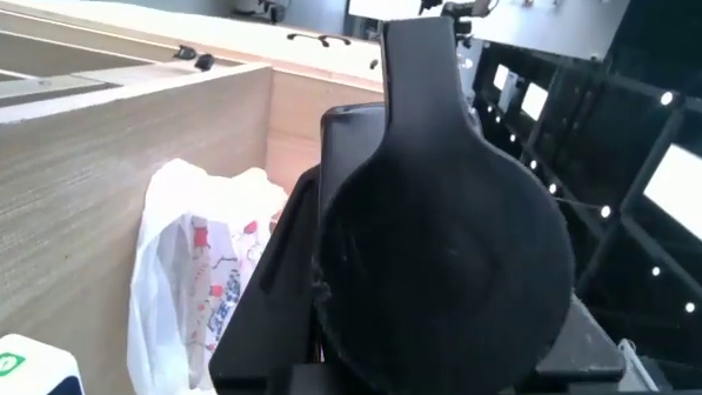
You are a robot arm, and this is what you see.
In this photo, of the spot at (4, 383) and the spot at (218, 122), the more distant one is the spot at (218, 122).
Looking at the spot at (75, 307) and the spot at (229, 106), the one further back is the spot at (229, 106).
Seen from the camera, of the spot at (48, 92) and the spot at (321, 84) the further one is the spot at (321, 84).
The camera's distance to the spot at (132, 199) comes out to 0.388 meters.
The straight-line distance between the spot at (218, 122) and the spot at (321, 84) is 0.262 meters.
